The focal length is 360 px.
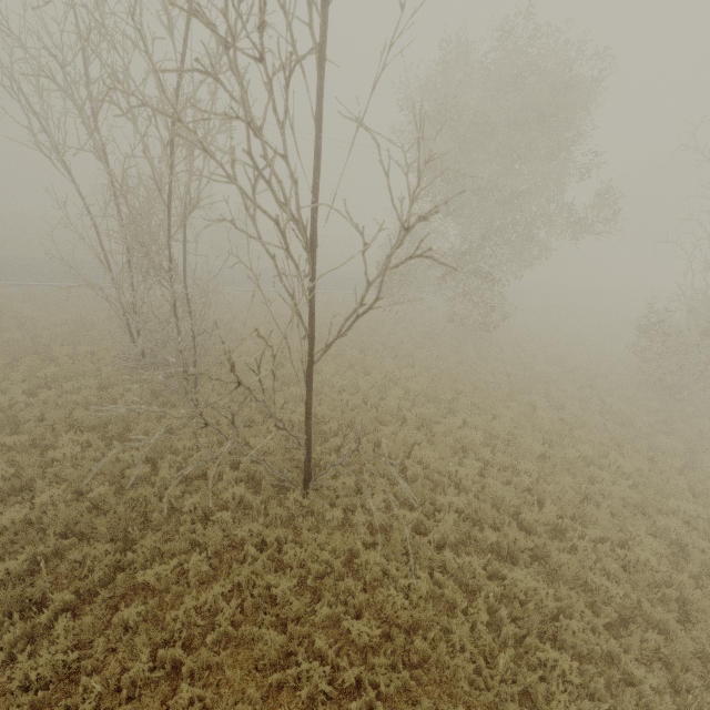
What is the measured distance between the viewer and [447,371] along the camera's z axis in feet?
50.2

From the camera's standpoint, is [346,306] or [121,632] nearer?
[121,632]

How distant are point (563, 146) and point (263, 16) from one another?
13625mm

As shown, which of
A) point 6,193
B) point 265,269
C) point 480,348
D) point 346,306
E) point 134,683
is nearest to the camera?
point 134,683

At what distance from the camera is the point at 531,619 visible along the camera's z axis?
636cm

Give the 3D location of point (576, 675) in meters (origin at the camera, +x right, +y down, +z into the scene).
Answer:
(3.67, 5.31, 5.89)

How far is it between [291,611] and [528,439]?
8.50m

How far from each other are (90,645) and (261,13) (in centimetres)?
930

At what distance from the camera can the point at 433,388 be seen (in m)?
13.6

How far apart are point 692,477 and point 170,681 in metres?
13.9

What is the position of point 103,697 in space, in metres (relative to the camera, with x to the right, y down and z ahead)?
(-3.65, 4.97, 5.16)

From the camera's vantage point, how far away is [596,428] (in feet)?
40.7

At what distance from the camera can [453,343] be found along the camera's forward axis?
57.8 feet

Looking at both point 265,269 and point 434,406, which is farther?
point 265,269

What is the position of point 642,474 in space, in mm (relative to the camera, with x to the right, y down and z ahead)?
(8629, 3575, 10641)

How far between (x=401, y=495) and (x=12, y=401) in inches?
461

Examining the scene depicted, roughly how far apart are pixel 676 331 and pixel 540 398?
6.31m

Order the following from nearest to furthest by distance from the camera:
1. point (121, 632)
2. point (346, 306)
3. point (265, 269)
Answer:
point (121, 632), point (346, 306), point (265, 269)

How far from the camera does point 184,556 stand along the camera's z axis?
7.01 meters

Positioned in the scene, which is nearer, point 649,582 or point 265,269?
point 649,582

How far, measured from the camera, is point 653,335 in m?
15.1
